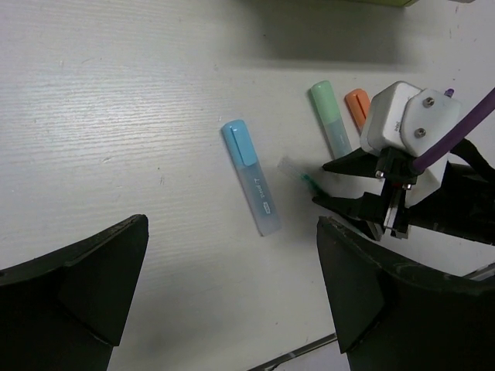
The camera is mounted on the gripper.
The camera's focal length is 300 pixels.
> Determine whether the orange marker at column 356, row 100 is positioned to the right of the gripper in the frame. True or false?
True.
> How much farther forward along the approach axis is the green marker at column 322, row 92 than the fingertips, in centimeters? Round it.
Roughly 21 cm ahead of the tips.
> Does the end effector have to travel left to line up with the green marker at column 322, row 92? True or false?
False.
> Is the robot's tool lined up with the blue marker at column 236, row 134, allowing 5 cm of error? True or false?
False.
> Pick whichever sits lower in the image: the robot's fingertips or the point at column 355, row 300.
In the image, the point at column 355, row 300 appears lower than the robot's fingertips.
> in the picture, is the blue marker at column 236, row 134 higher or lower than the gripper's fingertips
In the picture, the blue marker at column 236, row 134 appears higher than the gripper's fingertips.
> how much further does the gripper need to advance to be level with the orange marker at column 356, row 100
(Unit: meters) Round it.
Approximately 0.22 m.
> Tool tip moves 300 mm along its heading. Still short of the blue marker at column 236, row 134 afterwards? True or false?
False.
